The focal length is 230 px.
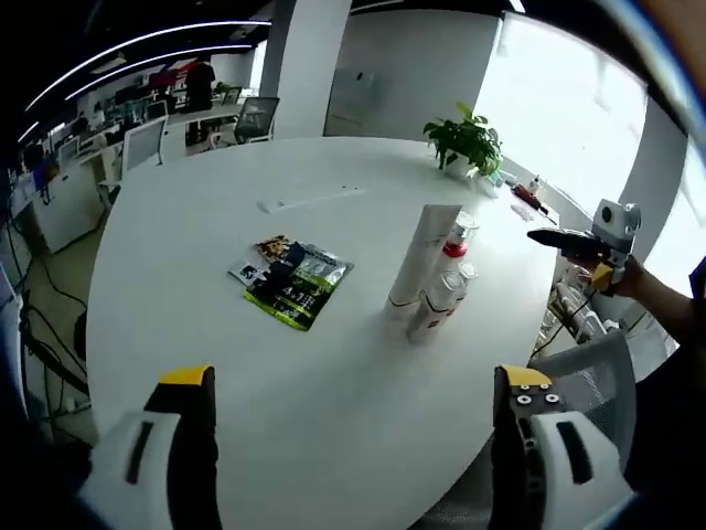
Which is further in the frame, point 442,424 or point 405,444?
point 442,424

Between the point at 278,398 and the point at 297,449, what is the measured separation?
2.59 inches

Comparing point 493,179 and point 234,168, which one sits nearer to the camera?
point 234,168

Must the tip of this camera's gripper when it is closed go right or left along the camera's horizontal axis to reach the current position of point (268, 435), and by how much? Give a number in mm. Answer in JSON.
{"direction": "left", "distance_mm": 94}

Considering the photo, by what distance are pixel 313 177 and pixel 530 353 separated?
0.707 metres

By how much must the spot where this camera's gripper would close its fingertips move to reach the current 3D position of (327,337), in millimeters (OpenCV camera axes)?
(-38, 45, 174)

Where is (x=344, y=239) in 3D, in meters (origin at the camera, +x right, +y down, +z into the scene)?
(-0.025, -0.052, 0.459)

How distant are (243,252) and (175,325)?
17.8 centimetres

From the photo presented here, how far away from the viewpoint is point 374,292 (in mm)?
372

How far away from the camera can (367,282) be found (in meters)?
0.387

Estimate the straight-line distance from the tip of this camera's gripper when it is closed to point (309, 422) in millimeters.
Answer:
160

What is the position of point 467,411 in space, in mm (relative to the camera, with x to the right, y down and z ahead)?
(148, 197, 244)

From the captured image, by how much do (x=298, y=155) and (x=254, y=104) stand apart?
4.991 feet

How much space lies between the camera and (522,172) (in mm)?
1773

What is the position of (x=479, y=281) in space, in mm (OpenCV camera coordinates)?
(260, 34, 450)

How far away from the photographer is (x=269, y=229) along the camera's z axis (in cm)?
43.9

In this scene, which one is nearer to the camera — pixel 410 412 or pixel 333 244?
pixel 410 412

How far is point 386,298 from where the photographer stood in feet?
1.202

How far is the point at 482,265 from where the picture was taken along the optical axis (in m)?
0.494

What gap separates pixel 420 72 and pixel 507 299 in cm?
292.2

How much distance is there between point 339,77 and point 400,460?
4.142m

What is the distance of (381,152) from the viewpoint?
100.7 cm

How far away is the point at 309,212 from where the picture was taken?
506 mm

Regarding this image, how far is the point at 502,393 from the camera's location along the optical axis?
79 millimetres

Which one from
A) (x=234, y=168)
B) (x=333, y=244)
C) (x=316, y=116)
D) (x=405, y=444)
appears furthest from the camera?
(x=316, y=116)

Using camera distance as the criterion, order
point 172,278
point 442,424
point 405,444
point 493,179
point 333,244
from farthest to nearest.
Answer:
point 493,179
point 333,244
point 172,278
point 442,424
point 405,444

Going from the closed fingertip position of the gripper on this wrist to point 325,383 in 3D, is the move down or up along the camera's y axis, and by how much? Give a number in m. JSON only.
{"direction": "down", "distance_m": 0.090}
